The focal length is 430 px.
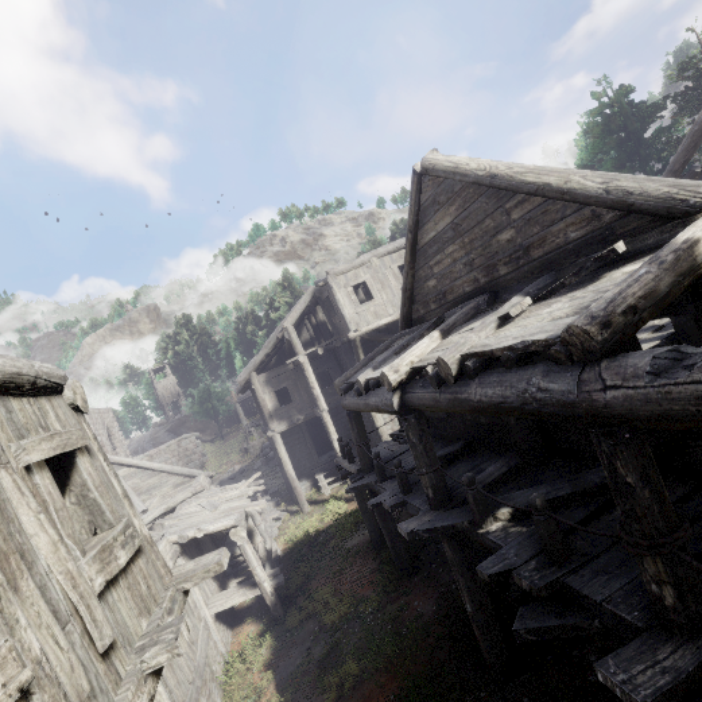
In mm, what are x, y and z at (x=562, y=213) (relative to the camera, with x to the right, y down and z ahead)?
(2959, -1935, 6323)

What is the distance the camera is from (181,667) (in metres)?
10.6

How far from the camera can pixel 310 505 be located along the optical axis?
74.8ft

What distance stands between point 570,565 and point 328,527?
15.4 meters

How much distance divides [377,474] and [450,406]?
4.96 meters

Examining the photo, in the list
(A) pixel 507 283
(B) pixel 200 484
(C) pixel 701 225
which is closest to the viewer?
(C) pixel 701 225

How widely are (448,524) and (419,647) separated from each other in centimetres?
415

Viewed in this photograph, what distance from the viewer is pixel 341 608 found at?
12412 millimetres

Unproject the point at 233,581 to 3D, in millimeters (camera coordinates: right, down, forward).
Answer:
(-4961, 9691, 17686)

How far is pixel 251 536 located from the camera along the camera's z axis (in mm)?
16467

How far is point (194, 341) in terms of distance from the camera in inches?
2875

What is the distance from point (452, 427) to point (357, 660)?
6.06 meters

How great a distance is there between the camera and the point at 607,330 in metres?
3.94

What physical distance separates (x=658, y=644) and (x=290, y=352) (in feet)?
65.1

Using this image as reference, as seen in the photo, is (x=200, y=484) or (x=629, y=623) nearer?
(x=629, y=623)

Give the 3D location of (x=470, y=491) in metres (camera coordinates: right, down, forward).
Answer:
(1.81, 2.14, 6.69)

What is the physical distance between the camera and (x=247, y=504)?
15.3 metres

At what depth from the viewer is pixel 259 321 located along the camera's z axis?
76.4 metres

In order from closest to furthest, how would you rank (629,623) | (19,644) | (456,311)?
(19,644), (629,623), (456,311)

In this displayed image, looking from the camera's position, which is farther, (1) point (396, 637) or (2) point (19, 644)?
(1) point (396, 637)

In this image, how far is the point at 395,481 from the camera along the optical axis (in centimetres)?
1035

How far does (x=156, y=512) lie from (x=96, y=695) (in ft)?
51.4

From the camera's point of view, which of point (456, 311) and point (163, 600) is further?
point (456, 311)
